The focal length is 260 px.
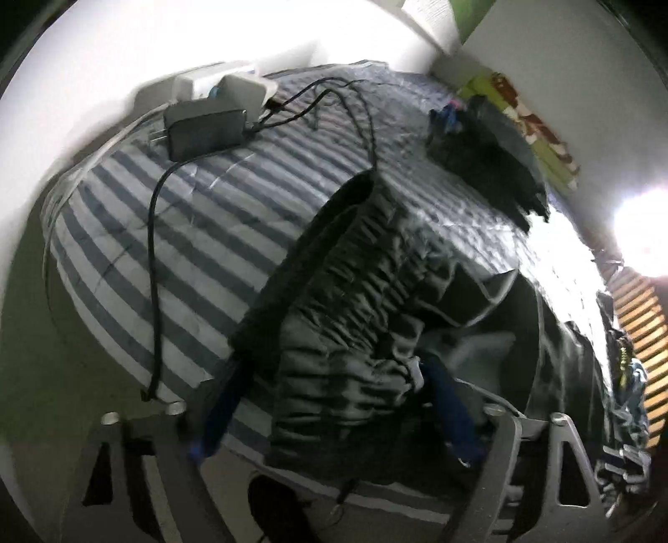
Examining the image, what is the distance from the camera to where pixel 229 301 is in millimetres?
135

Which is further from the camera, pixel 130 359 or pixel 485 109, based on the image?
pixel 485 109

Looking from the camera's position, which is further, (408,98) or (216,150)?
(408,98)

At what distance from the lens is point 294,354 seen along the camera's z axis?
88 millimetres

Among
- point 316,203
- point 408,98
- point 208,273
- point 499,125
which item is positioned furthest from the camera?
point 408,98

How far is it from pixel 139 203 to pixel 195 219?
2.02 inches

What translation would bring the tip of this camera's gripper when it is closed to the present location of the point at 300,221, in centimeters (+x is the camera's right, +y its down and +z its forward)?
(-2.4, -7.8, 4.9)

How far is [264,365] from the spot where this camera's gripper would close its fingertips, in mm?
38

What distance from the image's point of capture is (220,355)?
120 mm

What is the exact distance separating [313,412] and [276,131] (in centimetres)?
25.0

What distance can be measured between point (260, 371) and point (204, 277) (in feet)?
0.21

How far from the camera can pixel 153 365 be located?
0.338 ft

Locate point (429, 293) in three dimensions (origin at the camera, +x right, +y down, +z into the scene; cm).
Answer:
(4.4, 0.5, 11.4)

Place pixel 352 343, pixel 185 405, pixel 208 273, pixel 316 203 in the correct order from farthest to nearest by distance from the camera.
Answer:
1. pixel 316 203
2. pixel 208 273
3. pixel 352 343
4. pixel 185 405

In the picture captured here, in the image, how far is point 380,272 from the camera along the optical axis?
104mm

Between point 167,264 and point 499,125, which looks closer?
point 167,264

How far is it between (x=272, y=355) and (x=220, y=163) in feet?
0.54

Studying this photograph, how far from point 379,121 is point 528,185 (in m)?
0.24

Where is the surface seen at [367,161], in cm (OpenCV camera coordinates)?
(3.4, -12.9, 25.1)

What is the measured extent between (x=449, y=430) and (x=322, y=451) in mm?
48

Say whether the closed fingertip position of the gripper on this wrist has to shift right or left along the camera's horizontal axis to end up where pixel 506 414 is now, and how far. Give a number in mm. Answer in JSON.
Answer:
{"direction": "right", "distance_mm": 55}

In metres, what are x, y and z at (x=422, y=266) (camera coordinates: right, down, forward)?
(0.040, -0.008, 0.113)

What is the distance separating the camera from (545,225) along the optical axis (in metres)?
0.43

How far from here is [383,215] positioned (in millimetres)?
110

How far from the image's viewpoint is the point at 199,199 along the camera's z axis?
0.16 m

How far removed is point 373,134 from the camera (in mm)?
292

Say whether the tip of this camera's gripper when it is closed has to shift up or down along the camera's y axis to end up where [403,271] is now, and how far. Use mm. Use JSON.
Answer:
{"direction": "up", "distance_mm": 40}
